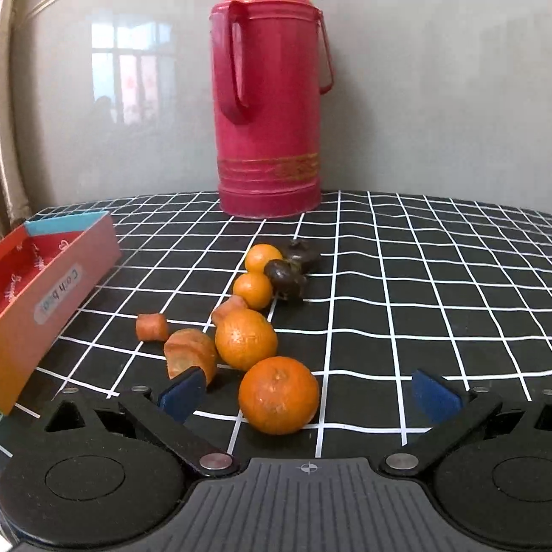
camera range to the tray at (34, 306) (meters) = 0.181
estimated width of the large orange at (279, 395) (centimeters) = 4.1
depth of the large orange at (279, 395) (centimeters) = 14.5
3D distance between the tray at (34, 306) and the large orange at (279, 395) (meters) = 0.208
